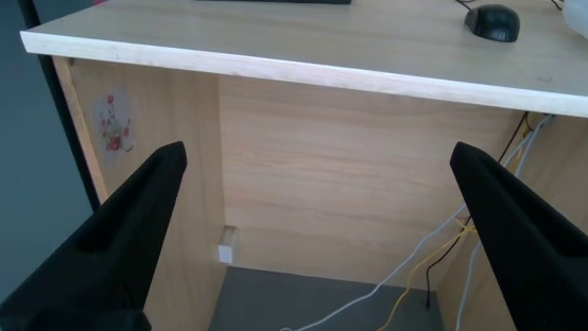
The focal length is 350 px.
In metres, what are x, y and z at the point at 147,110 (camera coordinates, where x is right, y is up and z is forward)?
(-0.203, 0.075, 0.474)

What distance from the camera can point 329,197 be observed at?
100.6 centimetres

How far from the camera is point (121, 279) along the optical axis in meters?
0.080

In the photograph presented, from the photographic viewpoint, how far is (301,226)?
42.83 inches

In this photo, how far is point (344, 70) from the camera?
0.226m

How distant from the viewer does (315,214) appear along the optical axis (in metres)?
1.053

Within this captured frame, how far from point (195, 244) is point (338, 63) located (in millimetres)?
679

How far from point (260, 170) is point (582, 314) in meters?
0.901

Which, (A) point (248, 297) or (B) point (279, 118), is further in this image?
(A) point (248, 297)

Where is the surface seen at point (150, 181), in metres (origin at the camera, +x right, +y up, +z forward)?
(-0.043, -0.005, 0.104)

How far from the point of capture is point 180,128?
2.011ft

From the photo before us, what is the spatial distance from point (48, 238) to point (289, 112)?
1.126 meters

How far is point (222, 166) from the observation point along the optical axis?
0.959 meters

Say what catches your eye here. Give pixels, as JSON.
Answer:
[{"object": "counter", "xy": [382, 48]}]

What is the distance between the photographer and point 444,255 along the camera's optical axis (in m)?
1.103

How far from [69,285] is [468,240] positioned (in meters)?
1.142

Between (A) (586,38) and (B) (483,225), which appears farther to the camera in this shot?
(A) (586,38)
